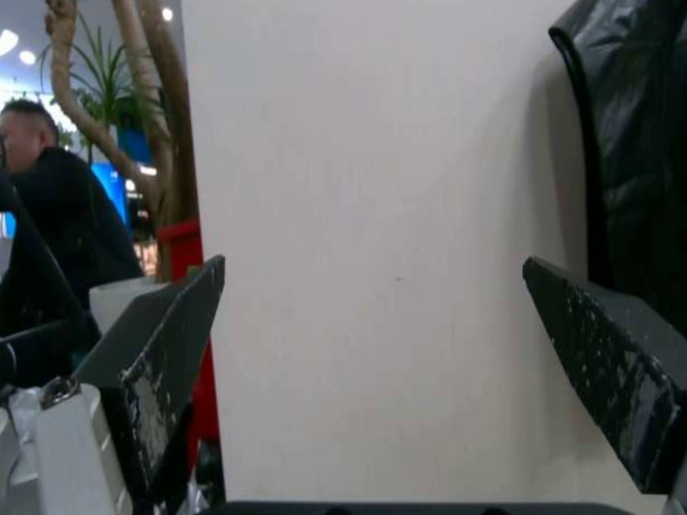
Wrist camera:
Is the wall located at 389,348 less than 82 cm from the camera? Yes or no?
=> Yes
